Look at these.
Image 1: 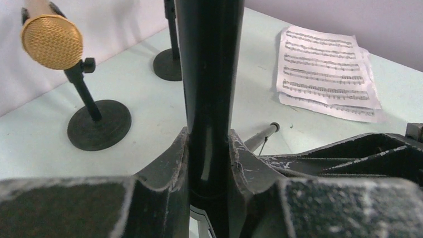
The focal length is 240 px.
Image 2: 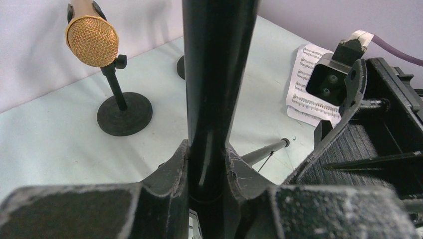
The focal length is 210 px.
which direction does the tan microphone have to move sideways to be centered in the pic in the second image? right
